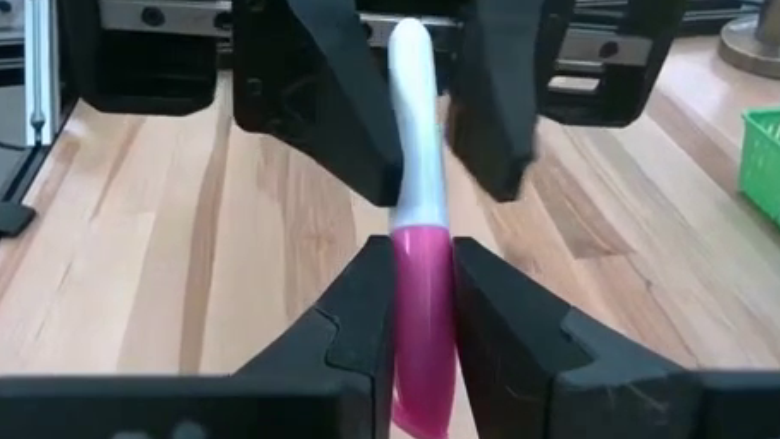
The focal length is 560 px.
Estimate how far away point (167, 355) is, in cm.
29.2
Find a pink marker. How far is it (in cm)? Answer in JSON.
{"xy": [426, 364], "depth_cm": 9.7}
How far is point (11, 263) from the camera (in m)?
0.346
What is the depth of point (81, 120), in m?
0.482
